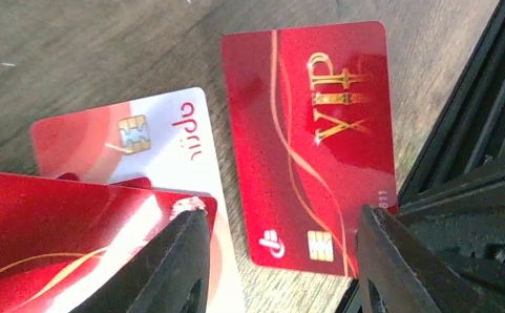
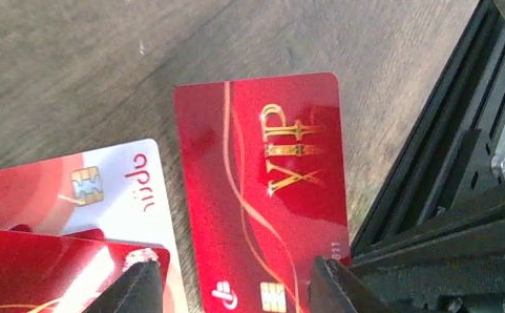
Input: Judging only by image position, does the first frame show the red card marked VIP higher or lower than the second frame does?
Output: Higher.
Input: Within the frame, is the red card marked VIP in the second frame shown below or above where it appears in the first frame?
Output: Below.
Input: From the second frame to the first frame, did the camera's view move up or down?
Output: Down.
